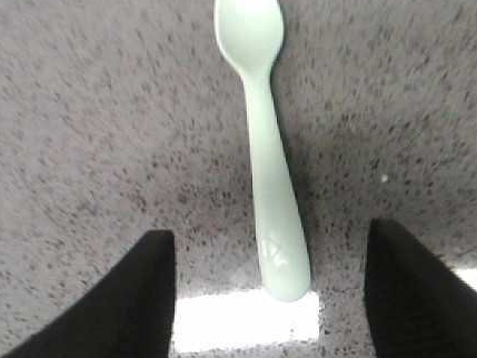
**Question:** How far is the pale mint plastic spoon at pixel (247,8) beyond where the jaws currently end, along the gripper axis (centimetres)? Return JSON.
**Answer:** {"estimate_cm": 16.3}

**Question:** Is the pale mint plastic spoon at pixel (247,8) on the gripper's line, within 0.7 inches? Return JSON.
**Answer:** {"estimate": false}

